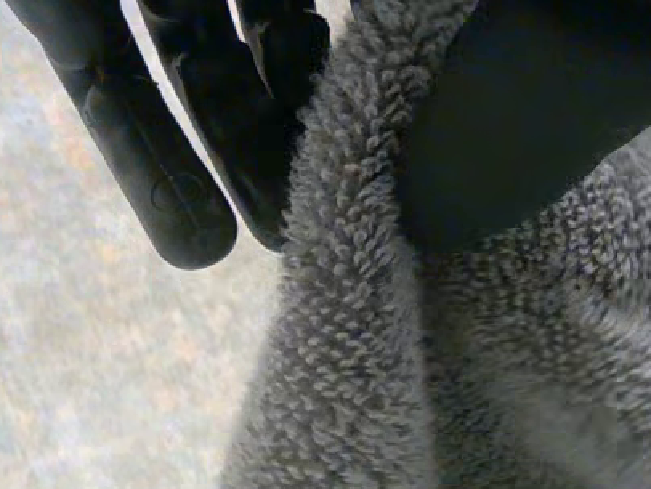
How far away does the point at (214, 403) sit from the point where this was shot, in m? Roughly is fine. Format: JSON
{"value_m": 0.72}
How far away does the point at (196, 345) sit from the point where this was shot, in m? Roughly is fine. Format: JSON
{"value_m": 0.72}
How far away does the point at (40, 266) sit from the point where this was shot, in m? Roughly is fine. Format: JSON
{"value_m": 0.70}
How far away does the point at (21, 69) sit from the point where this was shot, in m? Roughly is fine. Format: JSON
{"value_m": 0.70}
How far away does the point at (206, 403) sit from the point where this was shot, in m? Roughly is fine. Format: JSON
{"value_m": 0.72}
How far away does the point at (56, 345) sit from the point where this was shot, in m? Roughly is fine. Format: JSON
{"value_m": 0.71}
